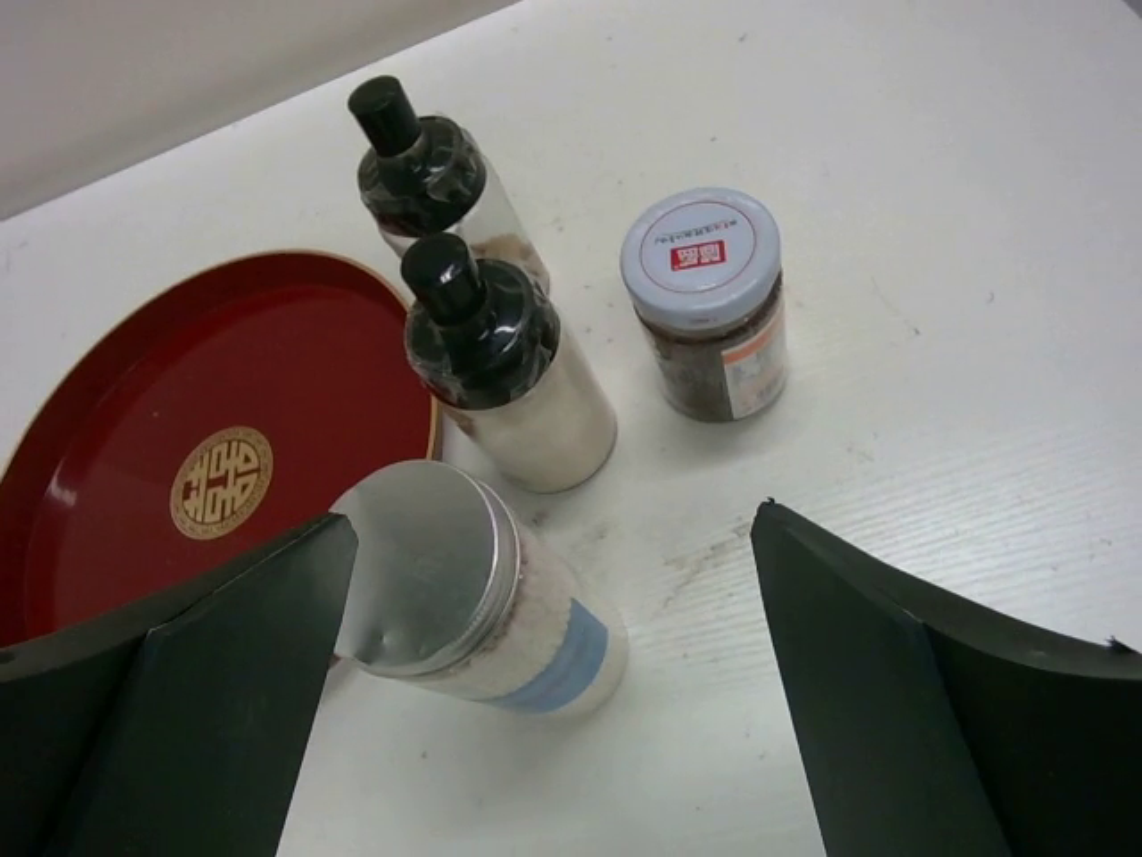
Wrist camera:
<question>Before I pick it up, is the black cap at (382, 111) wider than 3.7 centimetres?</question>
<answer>No</answer>
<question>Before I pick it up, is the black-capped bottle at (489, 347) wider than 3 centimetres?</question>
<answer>Yes</answer>
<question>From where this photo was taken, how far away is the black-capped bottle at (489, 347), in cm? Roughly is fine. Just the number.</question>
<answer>26</answer>
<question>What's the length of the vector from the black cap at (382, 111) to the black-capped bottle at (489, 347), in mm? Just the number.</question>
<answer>120</answer>
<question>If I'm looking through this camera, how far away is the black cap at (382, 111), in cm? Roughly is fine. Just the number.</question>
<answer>29</answer>
